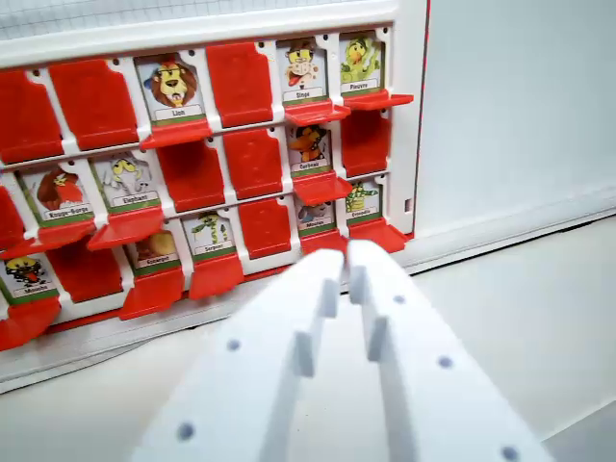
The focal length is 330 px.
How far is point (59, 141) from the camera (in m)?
0.146
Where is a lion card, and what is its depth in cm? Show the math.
Position in the image: (169, 84)
Edges: (143, 94), (198, 81)
Size in the image = sqrt((198 - 143)^2 + (94 - 81)^2) = 57 px
True size ≈ 2.5 cm
Distance = focal length * true size / size in the image = 330 * 2.5 / 57 = 14.5 cm
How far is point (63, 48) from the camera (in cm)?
13.4
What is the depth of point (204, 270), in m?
0.188
